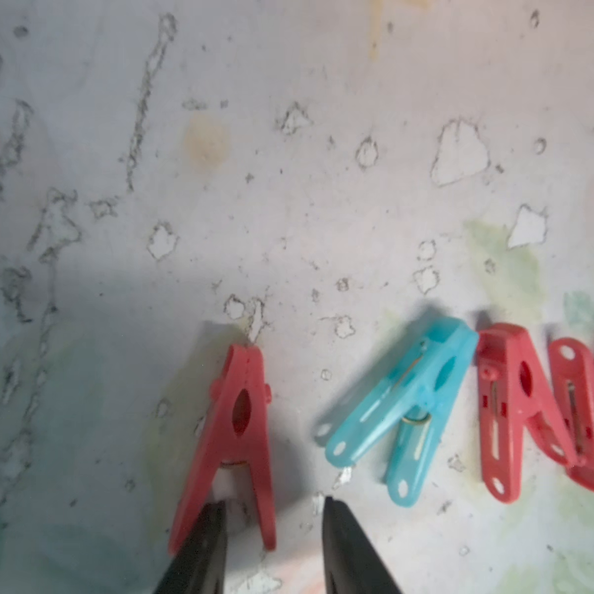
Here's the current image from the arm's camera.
The along-axis distance from the fingertips to the red clothespin @ (517, 401) works out to 0.8 in.
From the hand's current position, the teal clothespin @ (411, 399) is to the right.
I need to move sideways to line up with the red clothespin @ (517, 401), and the move is 3.0 in right.
On the wrist cam picture, the red clothespin @ (517, 401) is away from where the fingers aim, vertically, by 0.7 in up.
